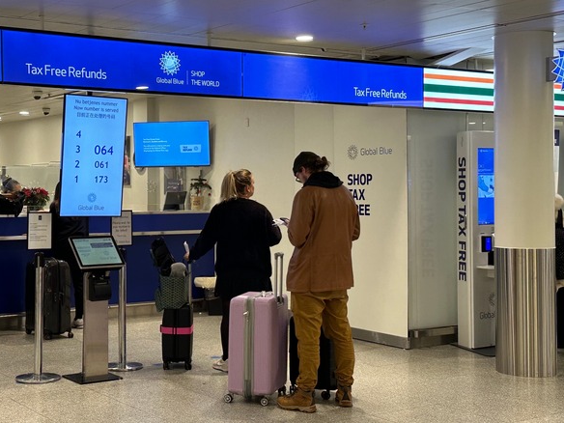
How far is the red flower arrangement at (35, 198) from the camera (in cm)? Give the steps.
Opposite edges: (23, 197), (49, 197)
Actual size ≈ 27.7 cm
Size in the image = 49 - 23 = 26 px
Focal length ≈ 890 px
Distance = focal length × actual size / size in the image = 890 × 27.7 / 26 = 948.2 cm
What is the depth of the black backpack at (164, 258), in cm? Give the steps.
Opposite edges: (153, 240), (169, 274)
Actual size ≈ 28.4 cm
Size in the image = √((169 - 153)² + (274 - 240)²) = 38 px
Distance = focal length × actual size / size in the image = 890 × 28.4 / 38 = 665.2 cm
